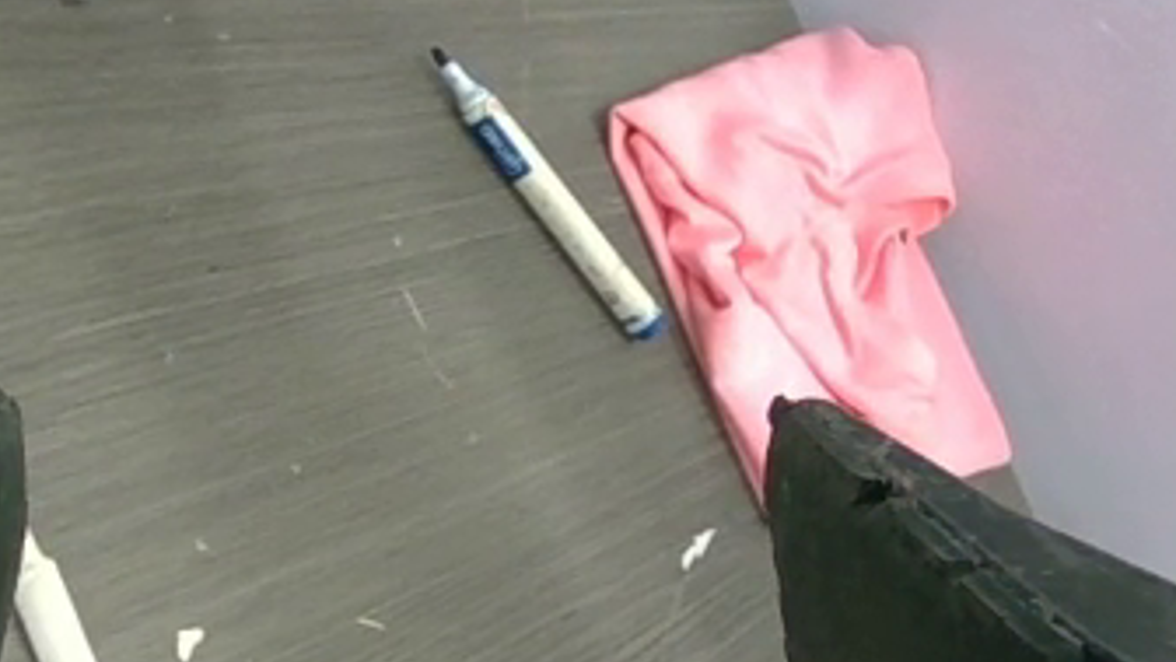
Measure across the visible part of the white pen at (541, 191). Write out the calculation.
True span ≈ 13.8 cm
Opposite edges: (432, 50), (653, 335)
Span in pixels = sqrt((653 - 432)^2 + (335 - 50)^2) = 361 px
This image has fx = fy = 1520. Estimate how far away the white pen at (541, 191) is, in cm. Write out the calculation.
Distance = focal length * true span / span in pixels = 1520 * 13.8 / 361 = 58.1 cm
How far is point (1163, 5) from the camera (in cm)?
73.3
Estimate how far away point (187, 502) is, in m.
0.42
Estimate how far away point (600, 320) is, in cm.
58.5
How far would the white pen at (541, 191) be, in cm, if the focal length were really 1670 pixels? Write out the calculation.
Distance = focal length * true span / span in pixels = 1670 * 13.8 / 361 = 63.8 cm
